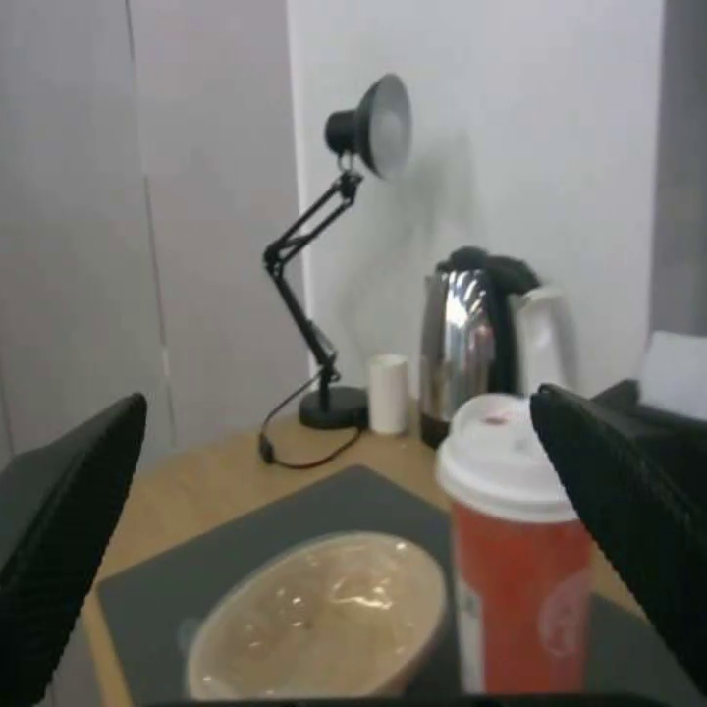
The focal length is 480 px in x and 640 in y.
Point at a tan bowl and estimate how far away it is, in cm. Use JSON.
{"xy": [338, 620], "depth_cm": 41.3}
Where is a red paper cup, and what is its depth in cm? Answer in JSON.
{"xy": [521, 546], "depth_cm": 23.6}
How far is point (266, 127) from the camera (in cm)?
127.7
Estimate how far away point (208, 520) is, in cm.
65.0
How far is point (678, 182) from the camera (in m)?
0.62
